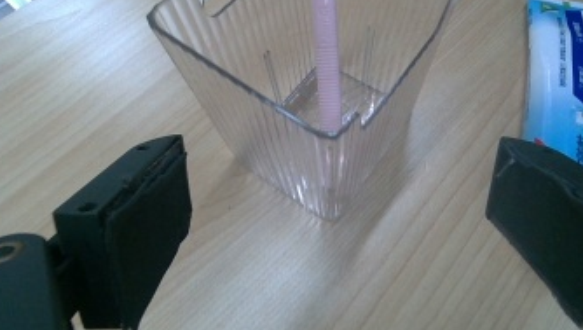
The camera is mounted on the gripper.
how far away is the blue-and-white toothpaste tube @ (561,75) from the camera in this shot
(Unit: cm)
21.8

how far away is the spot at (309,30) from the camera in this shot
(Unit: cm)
24.7

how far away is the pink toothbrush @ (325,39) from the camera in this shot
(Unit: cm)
18.7

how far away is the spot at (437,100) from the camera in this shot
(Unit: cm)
25.4

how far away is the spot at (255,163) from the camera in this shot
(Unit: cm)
21.8

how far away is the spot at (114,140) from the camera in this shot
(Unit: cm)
26.7

